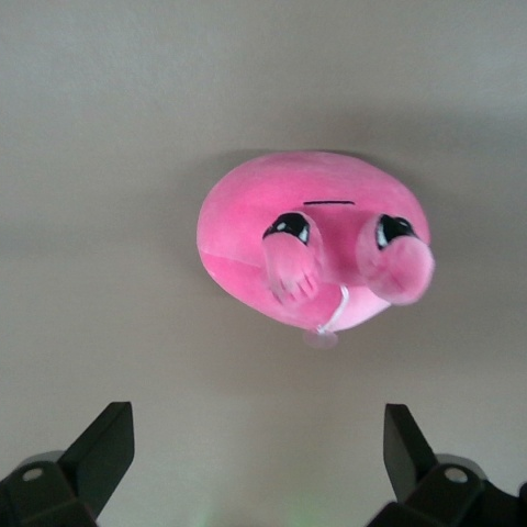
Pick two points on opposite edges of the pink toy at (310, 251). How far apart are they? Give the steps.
True span ~ 14.0 cm
Edge pixels: (271, 316), (365, 163)
Span in pixels = sqrt((365 - 271)**2 + (316 - 163)**2) = 180 px
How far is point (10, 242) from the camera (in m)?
0.425
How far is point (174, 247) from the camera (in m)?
0.434
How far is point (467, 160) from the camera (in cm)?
41.1
